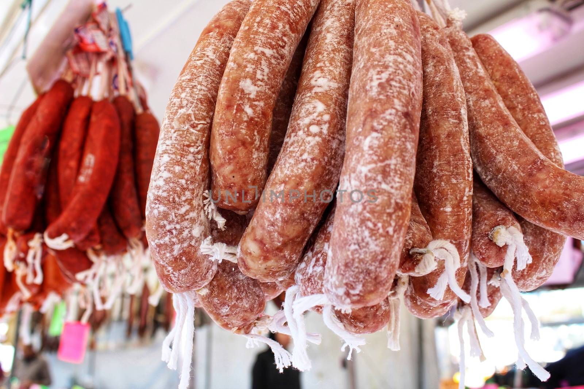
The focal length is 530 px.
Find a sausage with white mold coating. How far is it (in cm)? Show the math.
Location: (542, 140)
Edge pixels: (490, 35), (548, 277)
Apparent size = √((548 − 490)² + (277 − 35)²) = 249 px
Real size ≈ 16.4 cm
Distance from the camera = focal length × real size ÷ apparent size = 530 × 16.4 ÷ 249 = 34.9 cm
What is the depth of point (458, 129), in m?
0.308
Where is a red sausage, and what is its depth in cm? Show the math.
Location: (73, 157)
Edge pixels: (73, 100), (77, 247)
Apparent size = √((77 − 73)² + (247 − 100)²) = 147 px
Real size ≈ 15.4 cm
Distance from the camera = focal length × real size ÷ apparent size = 530 × 15.4 ÷ 147 = 55.5 cm
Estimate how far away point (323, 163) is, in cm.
28.7
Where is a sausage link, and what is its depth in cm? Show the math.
Location: (442, 168)
Edge pixels: (429, 17), (442, 311)
Apparent size = √((442 − 429)² + (311 − 17)²) = 294 px
Real size ≈ 17.1 cm
Distance from the camera = focal length × real size ÷ apparent size = 530 × 17.1 ÷ 294 = 30.8 cm
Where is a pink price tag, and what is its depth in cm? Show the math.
Location: (73, 342)
Edge pixels: (68, 361), (79, 322)
Apparent size = √((79 − 68)² + (361 − 322)²) = 41 px
Real size ≈ 6.3 cm
Distance from the camera = focal length × real size ÷ apparent size = 530 × 6.3 ÷ 41 = 81.4 cm
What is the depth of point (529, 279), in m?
0.328
